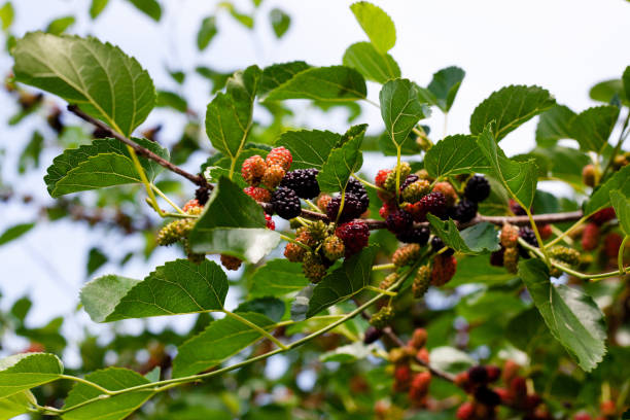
between the point at (363, 62) and the mulberry fruit located at (303, 182) which is further from camera
[A] the mulberry fruit located at (303, 182)
[B] the point at (363, 62)

[B]

Range to the leaf stem located at (256, 328)?
[A] 24.9 centimeters
[B] 35.3 centimeters

[B]

The point at (152, 305) or the thin brown branch located at (139, 148), farther from camera?
[A] the thin brown branch located at (139, 148)
[B] the point at (152, 305)

[B]

Measure how far the mulberry fruit located at (303, 182) and the thin brown branch located at (139, 148) are from each other.
[A] 7.8 centimeters
[B] 4.0 centimeters

[A]

Give me the depth of the green leaf located at (156, 292).
[A] 22.2 centimeters
[B] 15.0 centimeters
[C] 33.0 centimeters
[D] 49.1 centimeters

[C]

Next, the distance between the leaf stem located at (256, 328) and the green leaf located at (156, 292).
[A] 5.5 centimeters
[B] 52.8 centimeters
[C] 11.7 centimeters
[D] 24.8 centimeters

[A]

How long would a straight line from the point at (364, 54) to the point at (152, 305) be?
[A] 9.9 centimeters
[B] 19.2 centimeters

[B]

